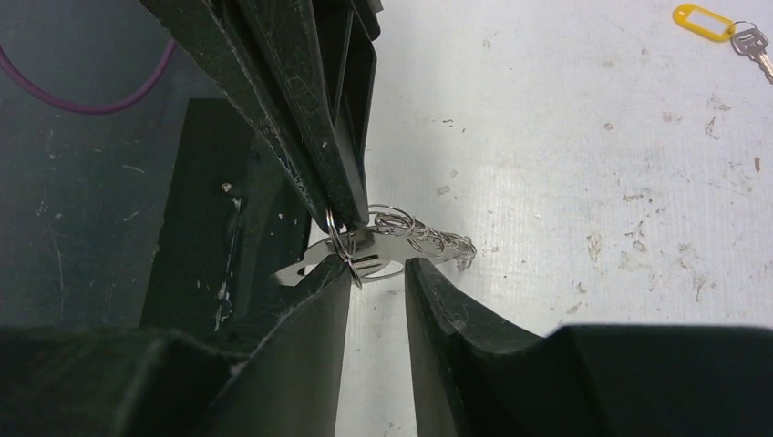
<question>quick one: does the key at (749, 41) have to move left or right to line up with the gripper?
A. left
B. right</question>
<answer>A</answer>
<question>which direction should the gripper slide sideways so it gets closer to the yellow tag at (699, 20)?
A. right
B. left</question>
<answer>A</answer>
